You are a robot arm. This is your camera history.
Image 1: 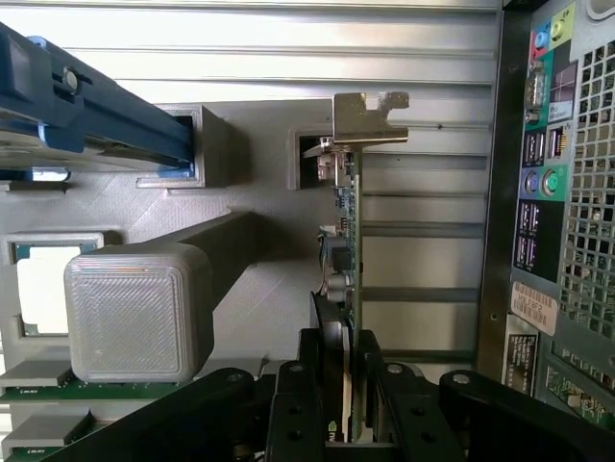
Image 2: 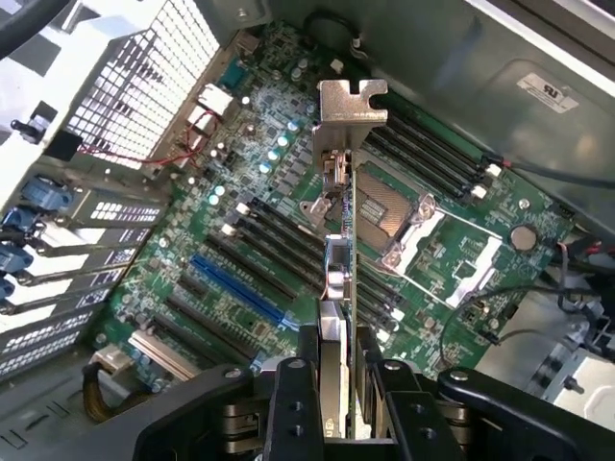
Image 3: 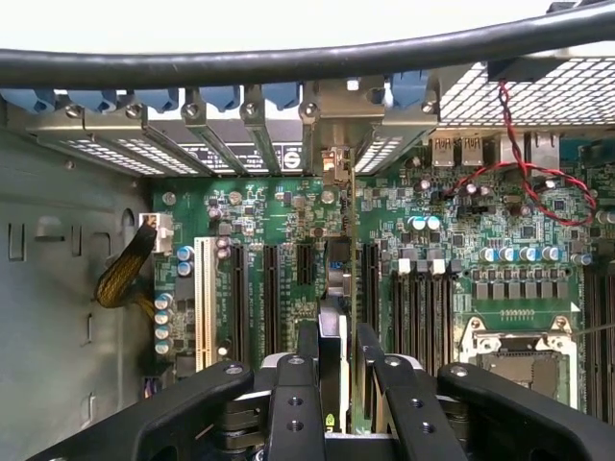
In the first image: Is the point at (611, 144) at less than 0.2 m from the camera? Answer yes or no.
yes

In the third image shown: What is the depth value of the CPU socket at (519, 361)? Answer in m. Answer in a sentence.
From the lens, the CPU socket at (519, 361) is about 0.24 m away.

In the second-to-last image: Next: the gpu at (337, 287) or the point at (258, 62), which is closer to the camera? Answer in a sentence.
For the gpu at (337, 287) versus the point at (258, 62), closer to the camera is the gpu at (337, 287).

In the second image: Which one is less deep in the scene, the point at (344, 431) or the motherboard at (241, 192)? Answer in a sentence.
Of the motherboard at (241, 192) and the point at (344, 431), the one nearer the lens is the point at (344, 431).

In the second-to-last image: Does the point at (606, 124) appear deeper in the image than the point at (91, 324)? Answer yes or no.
no

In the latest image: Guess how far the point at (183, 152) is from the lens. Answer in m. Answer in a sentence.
In camera coordinates, the point at (183, 152) has a depth of 0.17 m.

